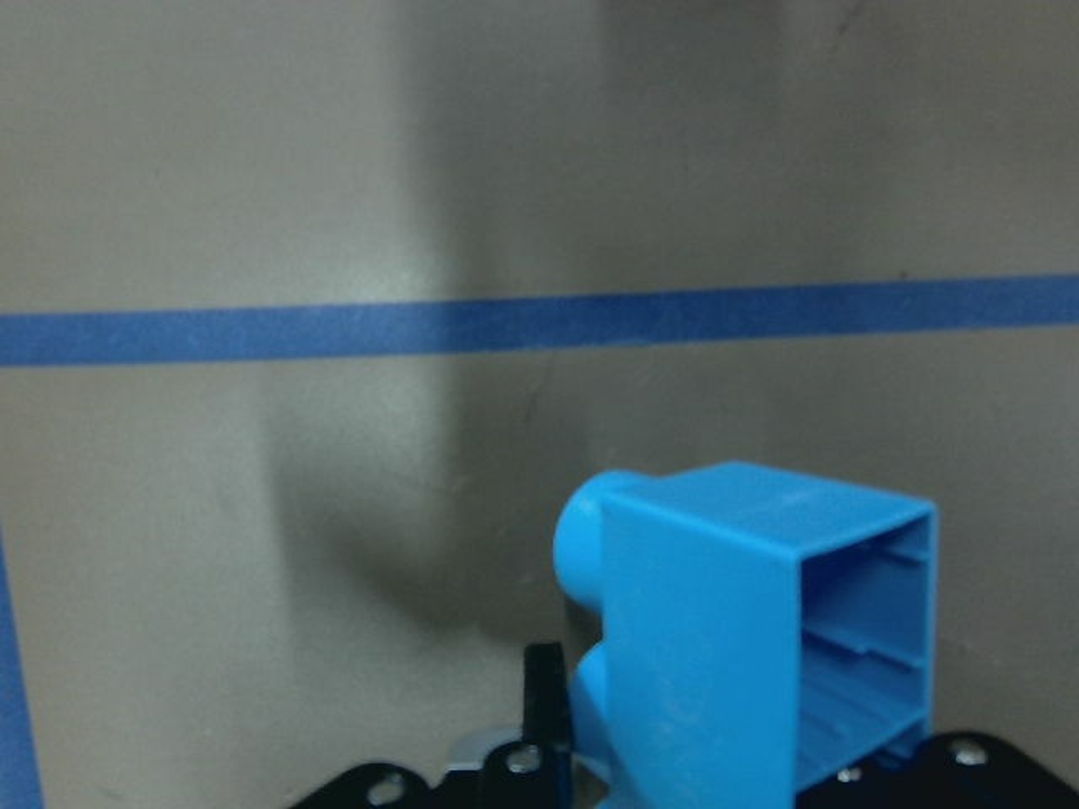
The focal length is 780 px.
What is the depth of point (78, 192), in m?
0.144
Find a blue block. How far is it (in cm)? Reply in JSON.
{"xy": [762, 597], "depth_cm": 9.7}
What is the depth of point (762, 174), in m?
0.150
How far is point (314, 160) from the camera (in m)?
0.145
